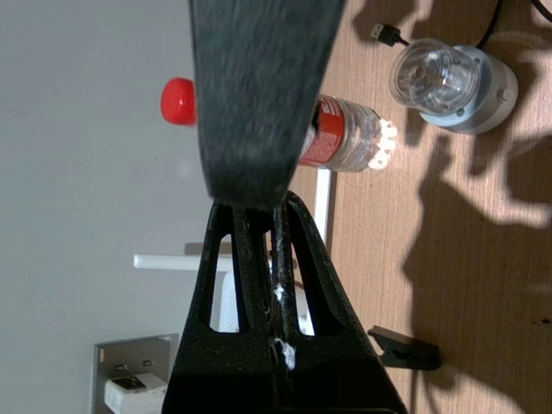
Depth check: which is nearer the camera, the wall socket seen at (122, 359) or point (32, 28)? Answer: point (32, 28)
